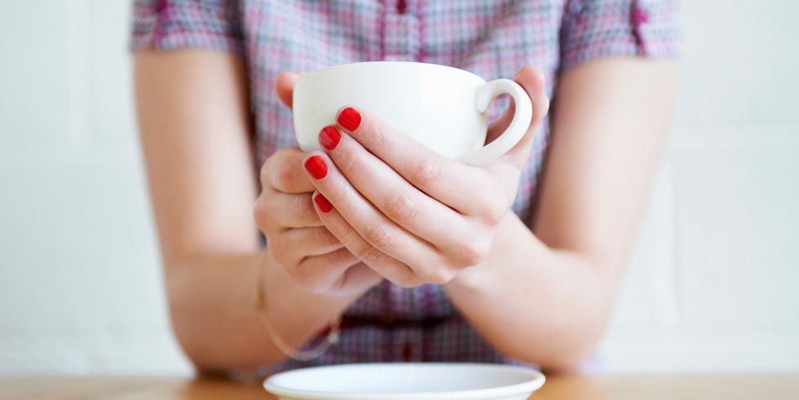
<question>What's the real length of the white ceramic mug at column 413, row 105, longest dimension? A rough figure will do.</question>
<answer>About 0.12m.</answer>
<question>I want to know how far the white ceramic mug at column 413, row 105 is from the camera. A rough figure will do.</question>
<answer>About 0.59m.</answer>
